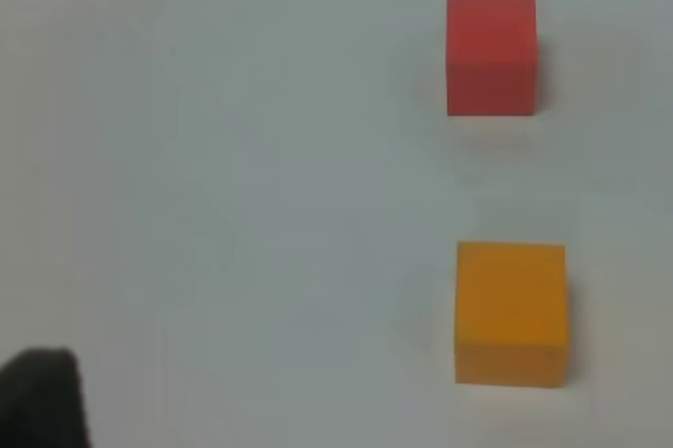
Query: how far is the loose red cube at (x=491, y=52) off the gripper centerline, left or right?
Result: right: 4.4 centimeters
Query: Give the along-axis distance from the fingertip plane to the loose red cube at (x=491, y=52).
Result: 30.1 centimeters
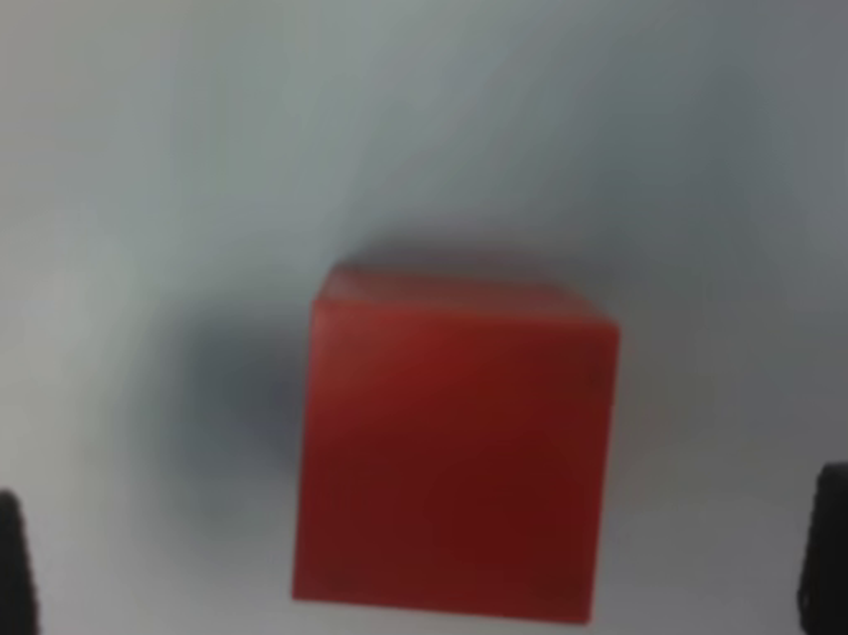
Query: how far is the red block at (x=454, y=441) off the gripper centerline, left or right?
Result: right: 0.7 centimeters
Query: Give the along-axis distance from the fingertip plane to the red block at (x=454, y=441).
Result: 1.5 centimeters
